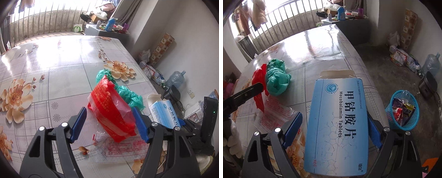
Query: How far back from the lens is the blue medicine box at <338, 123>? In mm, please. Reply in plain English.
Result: 85 mm or so.
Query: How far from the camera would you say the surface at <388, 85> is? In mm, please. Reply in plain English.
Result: Looks like 680 mm.
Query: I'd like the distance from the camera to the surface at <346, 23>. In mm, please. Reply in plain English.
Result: Roughly 766 mm from the viewpoint.
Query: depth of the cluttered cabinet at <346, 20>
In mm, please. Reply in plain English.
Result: Roughly 733 mm.
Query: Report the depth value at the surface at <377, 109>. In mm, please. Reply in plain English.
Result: Somewhere near 125 mm.
